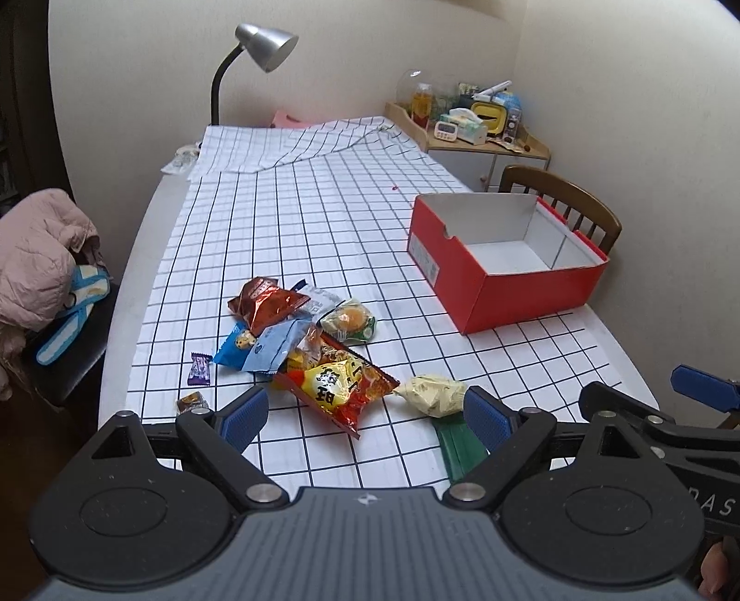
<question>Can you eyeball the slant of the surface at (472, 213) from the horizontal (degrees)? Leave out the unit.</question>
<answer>86</answer>
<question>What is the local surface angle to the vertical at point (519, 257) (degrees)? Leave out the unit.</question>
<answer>89</answer>
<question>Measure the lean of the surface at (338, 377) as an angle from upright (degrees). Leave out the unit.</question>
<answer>80</answer>
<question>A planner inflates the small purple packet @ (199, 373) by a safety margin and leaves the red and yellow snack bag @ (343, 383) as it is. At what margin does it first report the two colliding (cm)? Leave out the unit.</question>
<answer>10.4</answer>
